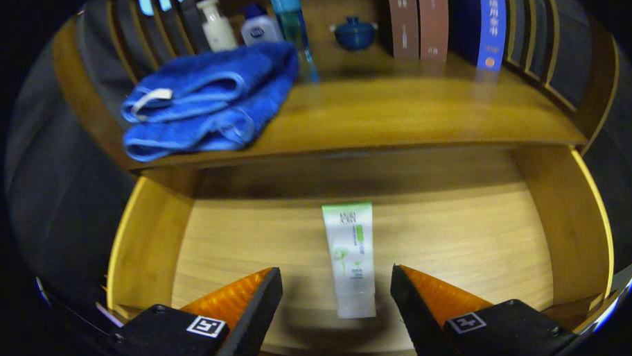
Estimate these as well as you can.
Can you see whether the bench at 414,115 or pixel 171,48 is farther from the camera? pixel 171,48
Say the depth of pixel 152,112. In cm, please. around 17.9 cm
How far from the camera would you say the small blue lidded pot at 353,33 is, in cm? around 26.4 cm
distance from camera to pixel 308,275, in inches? around 8.8 in
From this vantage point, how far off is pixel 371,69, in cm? around 24.6 cm
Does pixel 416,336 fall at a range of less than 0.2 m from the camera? yes
